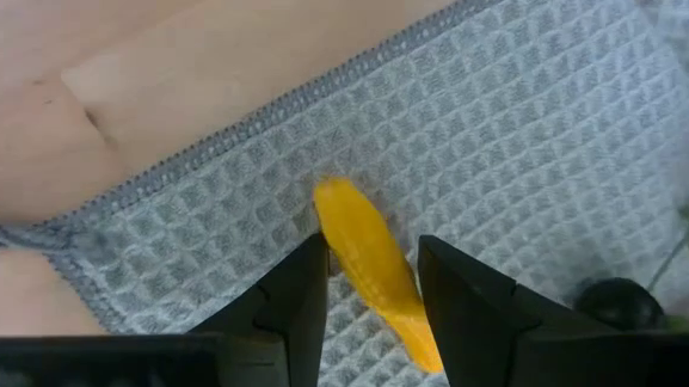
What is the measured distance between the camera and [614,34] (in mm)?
118

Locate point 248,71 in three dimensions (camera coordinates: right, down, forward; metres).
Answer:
(-0.025, -0.032, 0.101)

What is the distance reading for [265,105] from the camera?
0.100 meters

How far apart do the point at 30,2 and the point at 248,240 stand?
75 mm

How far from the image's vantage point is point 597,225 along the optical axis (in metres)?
0.121

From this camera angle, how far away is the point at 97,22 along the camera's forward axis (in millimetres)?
92

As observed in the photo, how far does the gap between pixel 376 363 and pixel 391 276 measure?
0.028 meters

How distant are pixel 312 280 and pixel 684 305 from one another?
13.7cm

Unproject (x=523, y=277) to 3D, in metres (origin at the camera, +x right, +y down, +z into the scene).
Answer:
(0.055, 0.026, 0.120)

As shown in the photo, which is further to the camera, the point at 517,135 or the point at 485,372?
the point at 517,135

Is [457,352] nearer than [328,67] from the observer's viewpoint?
Yes

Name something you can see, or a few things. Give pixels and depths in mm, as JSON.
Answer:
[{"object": "grey cloth", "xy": [540, 127], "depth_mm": 114}]

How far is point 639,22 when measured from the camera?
0.119 meters

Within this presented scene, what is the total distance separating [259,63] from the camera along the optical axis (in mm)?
101

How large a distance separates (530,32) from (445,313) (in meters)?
0.084

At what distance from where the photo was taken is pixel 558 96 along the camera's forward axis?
0.114 metres

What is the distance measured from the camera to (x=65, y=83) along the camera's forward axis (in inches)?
3.57

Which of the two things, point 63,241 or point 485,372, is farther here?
point 63,241
